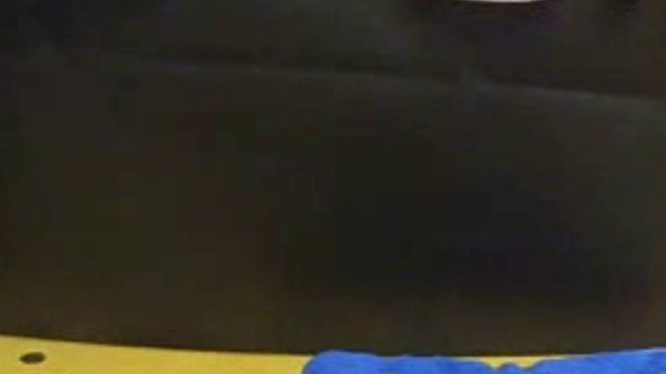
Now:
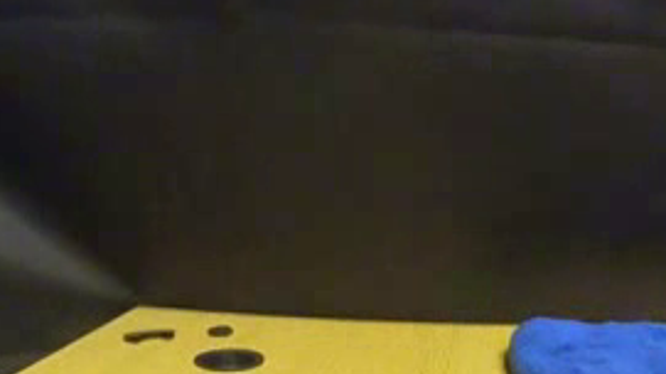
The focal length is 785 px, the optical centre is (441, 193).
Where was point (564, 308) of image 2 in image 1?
[361, 342]
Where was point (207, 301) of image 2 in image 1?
[28, 328]
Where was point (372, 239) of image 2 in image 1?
[166, 270]
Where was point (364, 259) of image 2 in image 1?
[160, 290]
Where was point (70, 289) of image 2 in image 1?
out of view
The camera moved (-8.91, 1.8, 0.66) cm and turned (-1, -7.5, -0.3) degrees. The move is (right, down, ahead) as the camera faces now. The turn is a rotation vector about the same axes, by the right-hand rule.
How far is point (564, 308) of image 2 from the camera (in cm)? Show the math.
Match in image 1: (361, 342)
Lens distortion: too large to triangulate
Estimated depth ≈ 66.0 cm
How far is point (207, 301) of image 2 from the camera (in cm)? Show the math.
Match in image 1: (28, 328)
Lens distortion: too large to triangulate
Estimated depth ≈ 67.1 cm
